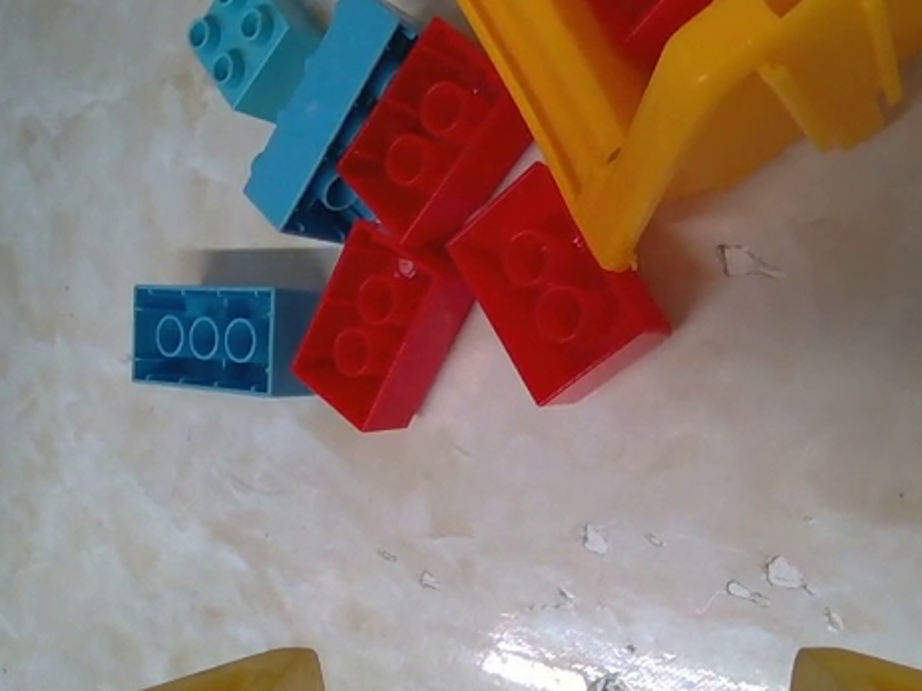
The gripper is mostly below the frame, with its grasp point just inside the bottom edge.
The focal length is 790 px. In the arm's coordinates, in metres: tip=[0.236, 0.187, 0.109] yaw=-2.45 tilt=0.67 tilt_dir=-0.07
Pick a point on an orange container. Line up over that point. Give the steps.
Orange container: at (711, 66)
Spot straight below the gripper: (767, 540)
Gap right in the picture ≈ 0.012 m (as if seen from straight overhead; perspective puts the point's pixel left of the landing spot)
Gap up in the picture ≈ 0.079 m
Picture right, in the arm's axes = (cos(yaw), sin(yaw)) = (cos(-2.45), sin(-2.45)) = (-0.770, -0.638)
Picture up, in the arm's axes = (-sin(yaw), cos(yaw)) = (0.638, -0.770)
Move = gap right * picture right + gap up * picture up = 0.012 * (-0.770, -0.638) + 0.079 * (0.638, -0.770) = (0.041, -0.068) m
Target = tip + move = (0.236, 0.187) + (0.041, -0.068) = (0.277, 0.119) m
Distance to move = sqrt(0.041^2 + (-0.068)^2) = 0.079 m
Lined up before the move (within 0.02 m)? 0.079 >= 0.02, so no
